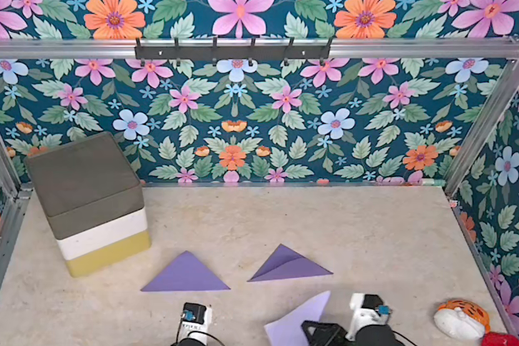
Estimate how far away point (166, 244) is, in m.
1.11
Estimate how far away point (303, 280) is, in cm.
104.8
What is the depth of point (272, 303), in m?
1.02
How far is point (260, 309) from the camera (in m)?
1.00
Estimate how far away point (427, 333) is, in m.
0.96
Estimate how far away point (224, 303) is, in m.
1.00
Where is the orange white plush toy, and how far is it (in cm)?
(459, 318), 90.7 cm
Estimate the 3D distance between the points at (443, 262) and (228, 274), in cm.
51.2
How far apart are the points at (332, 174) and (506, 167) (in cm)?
39.7
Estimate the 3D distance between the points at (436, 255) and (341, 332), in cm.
48.6
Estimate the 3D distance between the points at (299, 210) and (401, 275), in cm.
29.0
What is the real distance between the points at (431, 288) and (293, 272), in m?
0.32
